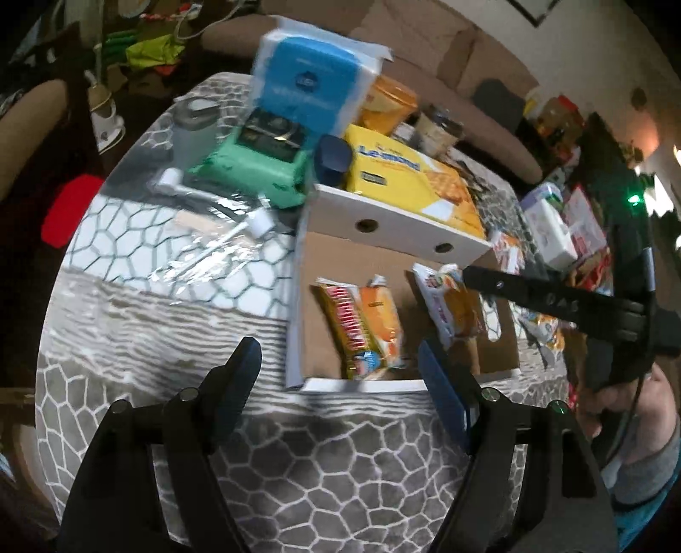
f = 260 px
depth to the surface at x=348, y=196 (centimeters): 24.1
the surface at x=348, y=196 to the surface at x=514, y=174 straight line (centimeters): 138.2
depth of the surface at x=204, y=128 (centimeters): 22.3
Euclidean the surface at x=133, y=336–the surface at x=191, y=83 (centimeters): 113.7
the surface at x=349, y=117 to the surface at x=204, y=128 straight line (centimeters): 16.4
